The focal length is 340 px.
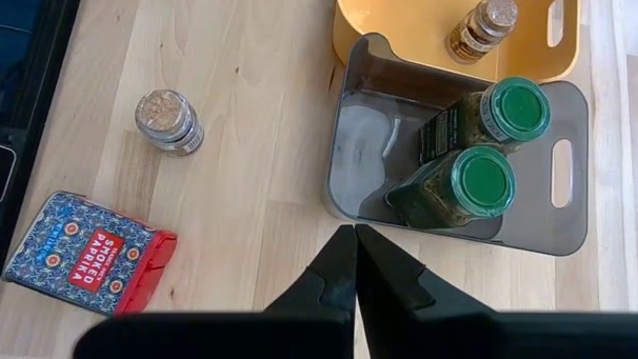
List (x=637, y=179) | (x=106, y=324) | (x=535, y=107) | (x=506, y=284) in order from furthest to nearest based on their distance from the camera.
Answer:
(x=637, y=179) > (x=506, y=284) > (x=535, y=107) > (x=106, y=324)

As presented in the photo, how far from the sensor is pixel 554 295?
328mm

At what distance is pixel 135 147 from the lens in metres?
0.29

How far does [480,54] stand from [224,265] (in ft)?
1.01

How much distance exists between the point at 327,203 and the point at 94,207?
179 millimetres

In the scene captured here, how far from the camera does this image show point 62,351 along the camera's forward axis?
263 millimetres

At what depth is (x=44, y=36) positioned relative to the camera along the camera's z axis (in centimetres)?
29.6

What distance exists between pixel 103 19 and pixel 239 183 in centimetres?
19.3

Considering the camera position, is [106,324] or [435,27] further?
[435,27]

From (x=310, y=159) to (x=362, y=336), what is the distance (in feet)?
0.53

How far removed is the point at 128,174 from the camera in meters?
0.29

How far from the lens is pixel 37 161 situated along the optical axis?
0.927ft

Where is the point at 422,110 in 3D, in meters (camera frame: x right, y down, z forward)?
(0.102, -0.068, 0.337)

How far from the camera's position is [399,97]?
33.3 cm

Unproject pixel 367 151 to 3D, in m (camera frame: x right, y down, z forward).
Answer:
(0.046, -0.027, 0.323)

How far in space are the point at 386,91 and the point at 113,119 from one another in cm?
24.6

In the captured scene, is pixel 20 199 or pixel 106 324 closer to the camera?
pixel 106 324

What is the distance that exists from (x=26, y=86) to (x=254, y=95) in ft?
0.61

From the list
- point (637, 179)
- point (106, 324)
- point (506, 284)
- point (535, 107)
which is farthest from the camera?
point (637, 179)

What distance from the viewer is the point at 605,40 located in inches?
15.39

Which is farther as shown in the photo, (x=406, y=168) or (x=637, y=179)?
(x=637, y=179)

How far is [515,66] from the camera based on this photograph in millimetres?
335

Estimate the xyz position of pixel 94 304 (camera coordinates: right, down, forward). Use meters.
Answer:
(-0.149, 0.083, 0.228)
